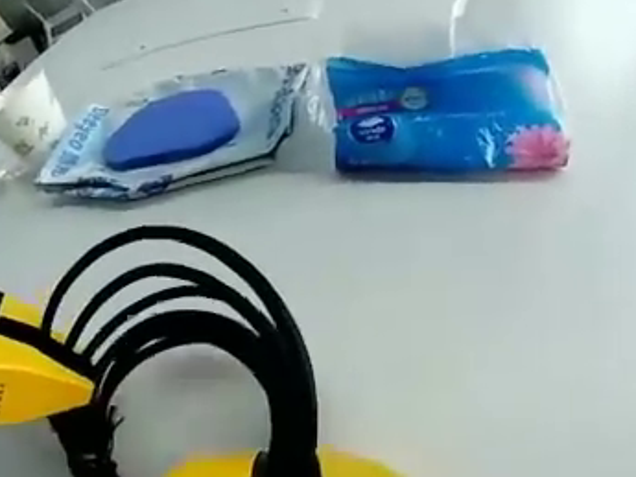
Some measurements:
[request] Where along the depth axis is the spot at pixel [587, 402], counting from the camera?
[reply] 125 mm
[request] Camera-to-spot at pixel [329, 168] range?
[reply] 228 mm
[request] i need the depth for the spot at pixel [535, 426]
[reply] 125 mm
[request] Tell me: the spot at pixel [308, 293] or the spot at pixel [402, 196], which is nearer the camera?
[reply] the spot at pixel [308, 293]
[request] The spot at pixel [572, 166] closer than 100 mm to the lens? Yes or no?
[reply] no
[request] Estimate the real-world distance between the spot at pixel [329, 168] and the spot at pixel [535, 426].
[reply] 174 mm
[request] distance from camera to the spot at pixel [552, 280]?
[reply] 163 mm
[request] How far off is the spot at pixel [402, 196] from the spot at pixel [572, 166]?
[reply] 118 mm
